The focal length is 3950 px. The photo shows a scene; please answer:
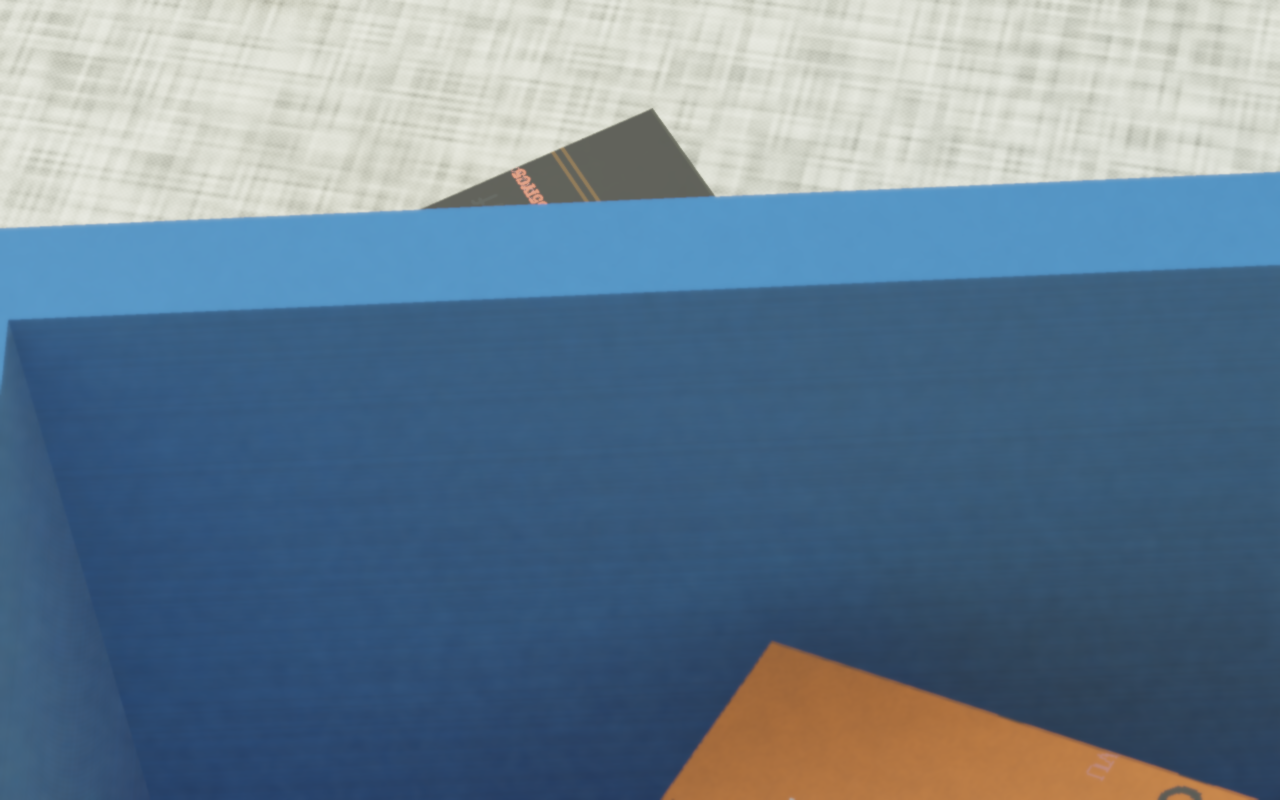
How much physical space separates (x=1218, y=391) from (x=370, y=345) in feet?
0.301

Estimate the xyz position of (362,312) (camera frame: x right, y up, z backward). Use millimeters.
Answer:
(-29, 9, -414)

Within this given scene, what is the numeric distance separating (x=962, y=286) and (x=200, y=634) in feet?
0.351

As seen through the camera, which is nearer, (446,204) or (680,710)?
(680,710)

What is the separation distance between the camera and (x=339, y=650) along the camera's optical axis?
46.7 centimetres

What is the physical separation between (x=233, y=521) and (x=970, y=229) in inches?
3.61

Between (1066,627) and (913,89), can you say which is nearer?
(1066,627)

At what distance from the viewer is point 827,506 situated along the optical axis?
0.444 m

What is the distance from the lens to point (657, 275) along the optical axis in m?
0.414

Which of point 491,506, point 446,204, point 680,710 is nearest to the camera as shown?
point 491,506

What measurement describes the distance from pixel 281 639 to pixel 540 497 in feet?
0.138

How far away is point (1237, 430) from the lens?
433 mm

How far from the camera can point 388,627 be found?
0.463 m

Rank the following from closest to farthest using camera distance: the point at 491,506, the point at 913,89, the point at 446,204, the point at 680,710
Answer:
1. the point at 491,506
2. the point at 680,710
3. the point at 446,204
4. the point at 913,89

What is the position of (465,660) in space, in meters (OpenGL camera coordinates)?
(-0.021, -0.031, -0.469)

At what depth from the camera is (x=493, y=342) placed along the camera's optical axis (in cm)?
41.9

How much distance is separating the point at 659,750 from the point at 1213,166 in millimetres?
195

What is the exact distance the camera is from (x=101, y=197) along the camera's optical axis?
647 mm

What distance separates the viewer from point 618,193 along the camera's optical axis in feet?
1.979

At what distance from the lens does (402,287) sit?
1.360ft

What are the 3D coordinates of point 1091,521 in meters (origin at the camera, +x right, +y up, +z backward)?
(0.051, -0.014, -0.447)

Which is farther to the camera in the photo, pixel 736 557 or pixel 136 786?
pixel 136 786

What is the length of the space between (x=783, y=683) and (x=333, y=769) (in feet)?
0.240
